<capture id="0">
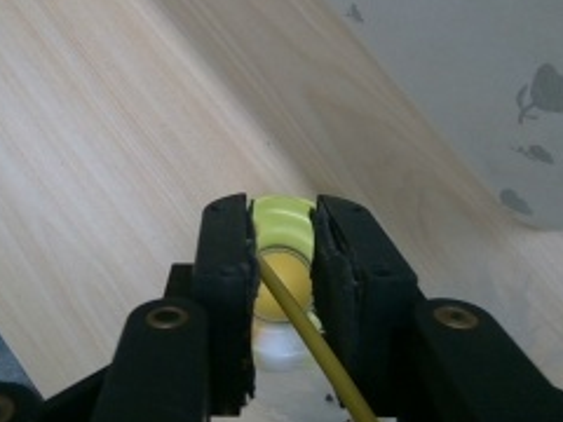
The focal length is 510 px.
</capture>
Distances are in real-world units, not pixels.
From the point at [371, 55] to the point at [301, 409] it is 206 millimetres.
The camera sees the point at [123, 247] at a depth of 302 millimetres.
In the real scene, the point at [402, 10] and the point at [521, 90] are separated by 67 millimetres, point to point.
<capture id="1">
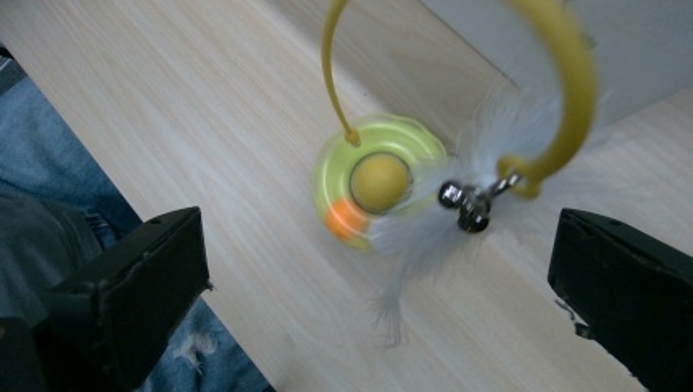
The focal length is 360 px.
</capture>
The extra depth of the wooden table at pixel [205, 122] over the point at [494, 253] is 48 millimetres.
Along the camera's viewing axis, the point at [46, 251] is 295 millimetres out.
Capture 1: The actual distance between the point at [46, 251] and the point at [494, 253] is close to 357 millimetres.
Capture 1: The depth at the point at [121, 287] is 59 millimetres.
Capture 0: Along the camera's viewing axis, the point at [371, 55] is 295 millimetres out.
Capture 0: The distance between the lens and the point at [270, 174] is 303 millimetres.
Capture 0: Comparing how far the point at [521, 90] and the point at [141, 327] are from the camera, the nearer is the point at [141, 327].
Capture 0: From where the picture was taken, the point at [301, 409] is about 294 millimetres away.
